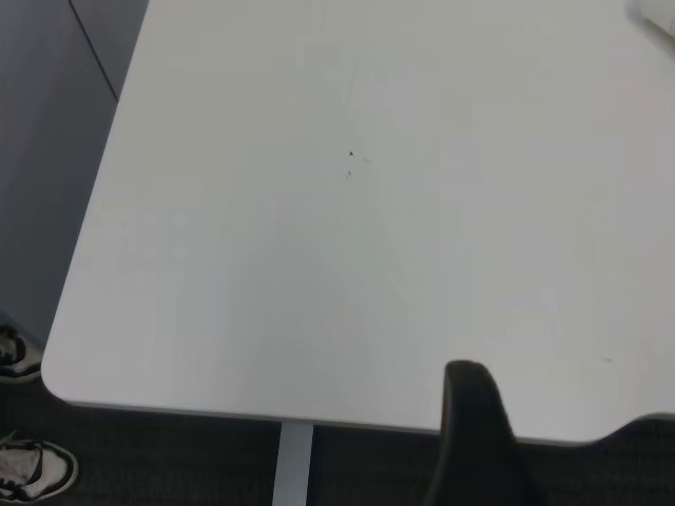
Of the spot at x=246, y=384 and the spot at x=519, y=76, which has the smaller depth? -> the spot at x=246, y=384
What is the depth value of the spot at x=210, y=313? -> about 50.9 centimeters
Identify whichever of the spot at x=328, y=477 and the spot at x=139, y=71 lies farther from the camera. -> the spot at x=328, y=477
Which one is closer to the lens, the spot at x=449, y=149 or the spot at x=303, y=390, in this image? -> the spot at x=303, y=390
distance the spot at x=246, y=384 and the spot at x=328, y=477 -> about 100.2 centimeters
